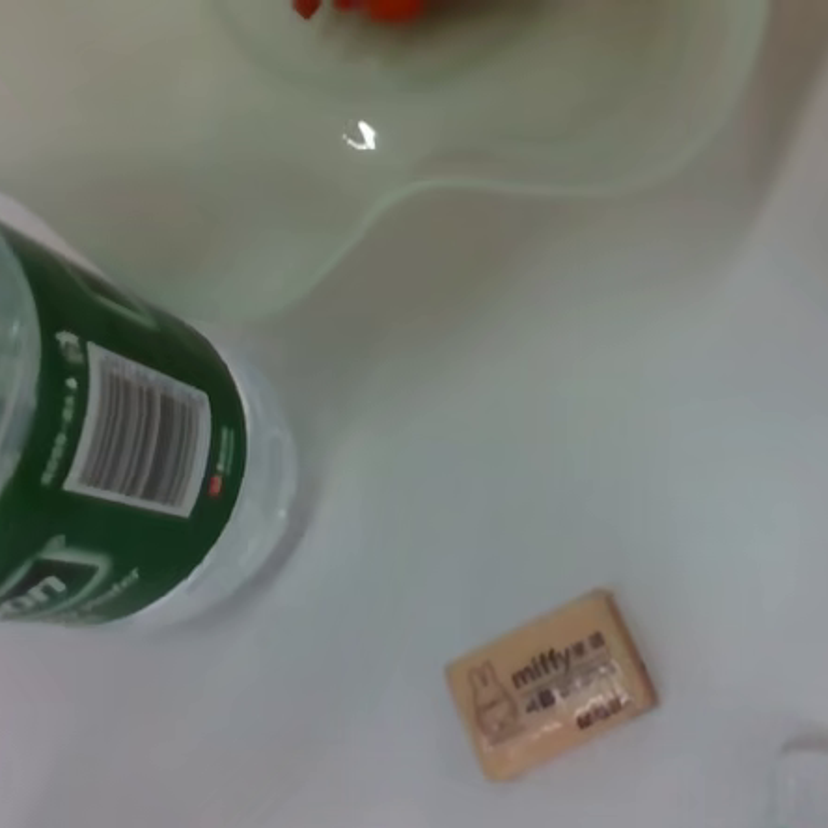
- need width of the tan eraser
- 22 millimetres
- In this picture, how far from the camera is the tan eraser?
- 192 millimetres
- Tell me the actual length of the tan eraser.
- 32 millimetres
